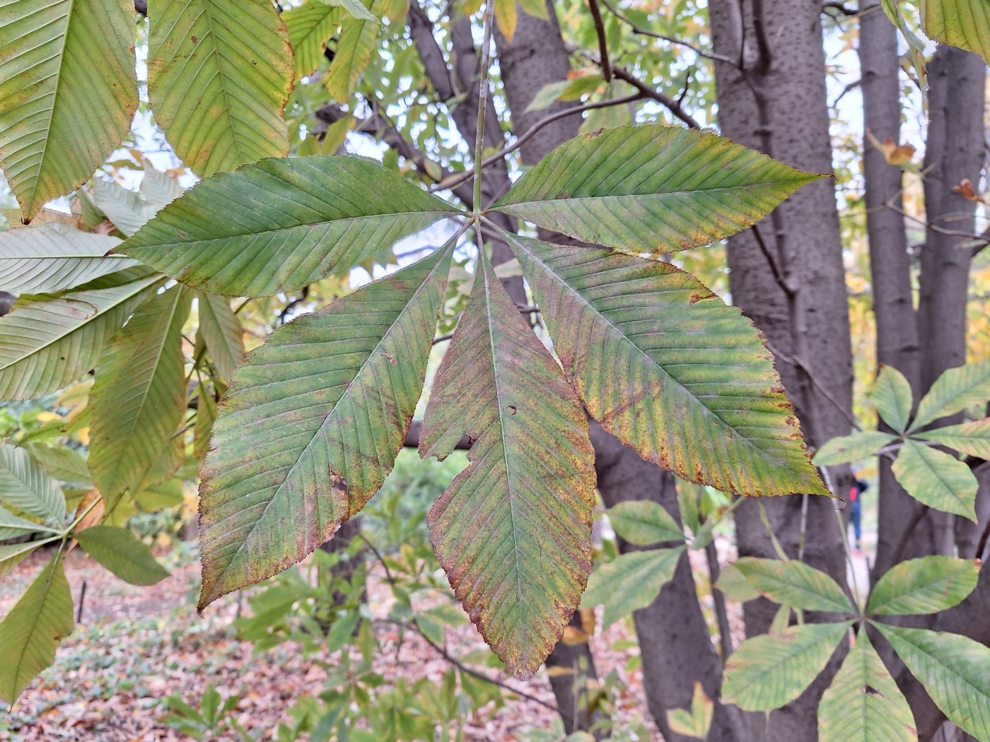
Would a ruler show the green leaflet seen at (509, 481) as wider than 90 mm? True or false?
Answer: False.
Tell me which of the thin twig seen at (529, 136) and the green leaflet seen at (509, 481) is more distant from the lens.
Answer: thin twig
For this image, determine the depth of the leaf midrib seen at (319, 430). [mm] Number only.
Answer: 262
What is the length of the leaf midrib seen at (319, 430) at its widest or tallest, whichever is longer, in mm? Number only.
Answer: 149
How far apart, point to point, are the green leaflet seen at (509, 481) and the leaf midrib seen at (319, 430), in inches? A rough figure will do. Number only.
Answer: 3
